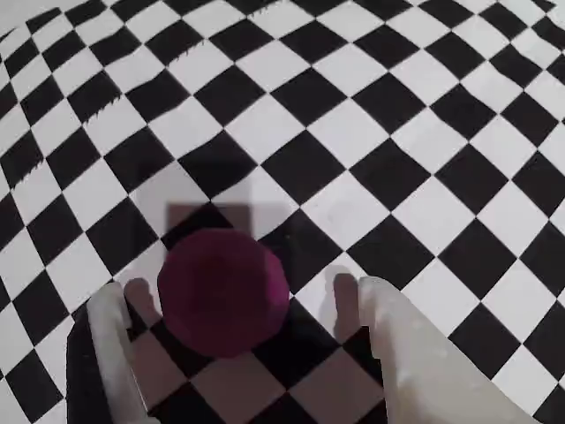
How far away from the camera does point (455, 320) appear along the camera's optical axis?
0.136 meters

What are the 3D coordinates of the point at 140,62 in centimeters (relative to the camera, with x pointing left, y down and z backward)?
(7.2, -5.9, -17.7)

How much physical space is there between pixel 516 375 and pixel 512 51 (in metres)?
0.132

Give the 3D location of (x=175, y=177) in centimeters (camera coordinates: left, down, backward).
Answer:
(4.7, -1.0, -15.4)

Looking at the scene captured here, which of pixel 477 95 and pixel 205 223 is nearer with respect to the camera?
pixel 205 223

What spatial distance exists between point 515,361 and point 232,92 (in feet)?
0.436

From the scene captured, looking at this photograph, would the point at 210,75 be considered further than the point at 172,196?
Yes

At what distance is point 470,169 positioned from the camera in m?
0.157

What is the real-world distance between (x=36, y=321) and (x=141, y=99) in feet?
0.300

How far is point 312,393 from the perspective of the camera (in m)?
0.127

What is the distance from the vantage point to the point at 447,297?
0.454ft

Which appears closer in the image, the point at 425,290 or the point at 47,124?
the point at 425,290

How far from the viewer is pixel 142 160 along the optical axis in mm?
157

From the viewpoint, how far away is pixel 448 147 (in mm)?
160

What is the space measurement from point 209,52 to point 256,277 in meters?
0.106

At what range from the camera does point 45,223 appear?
0.480 ft

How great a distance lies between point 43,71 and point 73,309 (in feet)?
0.373

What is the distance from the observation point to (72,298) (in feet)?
0.445

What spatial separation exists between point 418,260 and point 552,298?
1.88 inches

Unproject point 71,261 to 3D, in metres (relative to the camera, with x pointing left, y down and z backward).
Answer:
(0.082, 0.018, -0.141)

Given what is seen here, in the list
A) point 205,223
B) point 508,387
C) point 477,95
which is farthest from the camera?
point 477,95

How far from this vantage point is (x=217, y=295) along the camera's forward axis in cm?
10.8

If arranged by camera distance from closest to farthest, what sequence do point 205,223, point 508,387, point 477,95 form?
1. point 508,387
2. point 205,223
3. point 477,95
